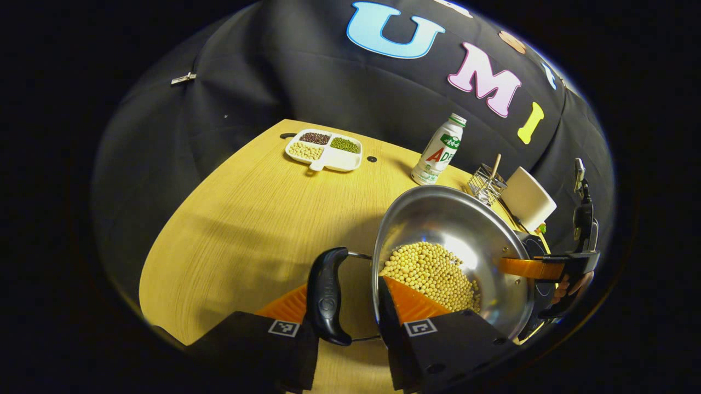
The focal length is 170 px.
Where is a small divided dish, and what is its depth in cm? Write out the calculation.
Position in the image: (337, 159)
Edges: (287, 144), (361, 159)
Span in the image = √((361 - 287)² + (159 - 144)²) = 76 px
Real span ≈ 16.1 cm
Depth = focal length × real span / span in the image = 170 × 16.1 / 76 = 36.0 cm
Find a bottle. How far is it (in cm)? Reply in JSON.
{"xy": [439, 152], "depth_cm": 33.0}
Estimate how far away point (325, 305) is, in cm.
8.8
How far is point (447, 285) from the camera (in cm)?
19.8
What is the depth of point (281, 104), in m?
0.462
